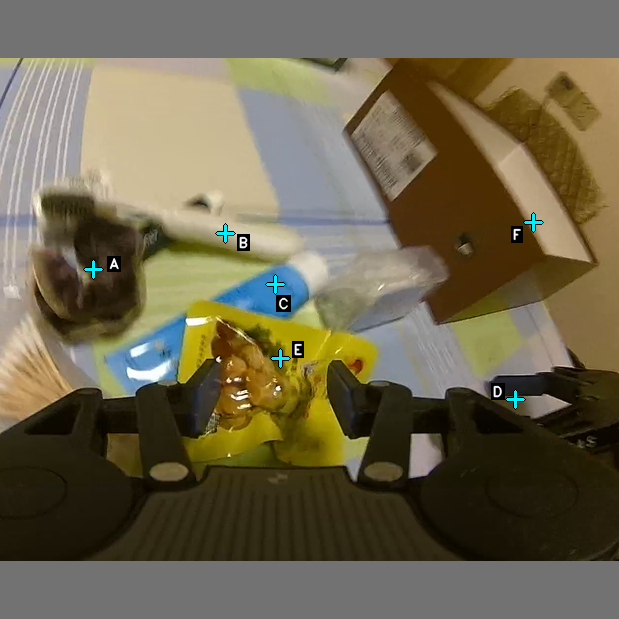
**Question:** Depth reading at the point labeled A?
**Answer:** Depth: 144 mm.

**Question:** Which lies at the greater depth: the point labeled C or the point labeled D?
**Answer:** My answer is the point labeled D.

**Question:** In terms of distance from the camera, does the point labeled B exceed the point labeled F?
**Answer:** No.

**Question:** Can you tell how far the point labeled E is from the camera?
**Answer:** The depth is 186 mm.

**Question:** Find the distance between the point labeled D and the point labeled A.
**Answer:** roughly 390 mm

